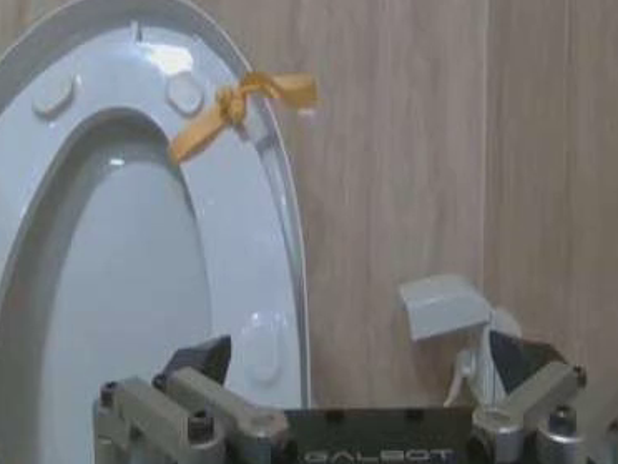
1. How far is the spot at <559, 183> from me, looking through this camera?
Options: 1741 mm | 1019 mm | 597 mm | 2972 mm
597 mm
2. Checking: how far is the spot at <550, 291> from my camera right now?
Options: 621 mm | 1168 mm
621 mm
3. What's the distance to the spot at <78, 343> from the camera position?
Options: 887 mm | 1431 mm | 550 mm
550 mm
